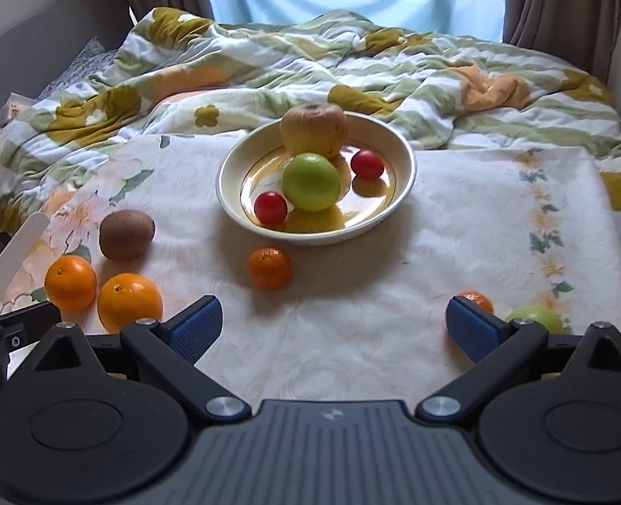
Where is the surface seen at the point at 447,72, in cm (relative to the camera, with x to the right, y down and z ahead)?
(33.2, -43.2, 77.5)

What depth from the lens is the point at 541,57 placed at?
36.21 inches

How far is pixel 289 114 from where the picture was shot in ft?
1.182

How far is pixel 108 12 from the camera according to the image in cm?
122.6

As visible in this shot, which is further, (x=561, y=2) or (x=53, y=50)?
(x=53, y=50)

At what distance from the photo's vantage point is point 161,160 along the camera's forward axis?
1.488 feet

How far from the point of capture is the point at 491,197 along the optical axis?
0.338 metres

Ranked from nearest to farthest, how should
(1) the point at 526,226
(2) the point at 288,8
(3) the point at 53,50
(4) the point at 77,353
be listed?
(4) the point at 77,353 < (1) the point at 526,226 < (3) the point at 53,50 < (2) the point at 288,8

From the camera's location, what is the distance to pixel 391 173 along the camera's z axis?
1.201 feet

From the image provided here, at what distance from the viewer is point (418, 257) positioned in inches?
12.08

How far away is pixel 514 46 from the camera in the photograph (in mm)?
1078

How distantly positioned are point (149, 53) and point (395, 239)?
1.129 metres

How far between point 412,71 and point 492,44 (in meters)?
0.412

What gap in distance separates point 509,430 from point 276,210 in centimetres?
29.3

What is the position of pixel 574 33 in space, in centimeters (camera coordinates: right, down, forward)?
(97.2, -78.1, 90.9)

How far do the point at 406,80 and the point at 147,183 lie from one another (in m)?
0.705

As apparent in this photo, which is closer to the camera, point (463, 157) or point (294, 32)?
point (463, 157)

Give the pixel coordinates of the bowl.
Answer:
(355,217)

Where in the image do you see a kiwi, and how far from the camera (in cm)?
(126, 234), 32.7 cm

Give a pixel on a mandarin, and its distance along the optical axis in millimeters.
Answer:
(270,267), 291 millimeters
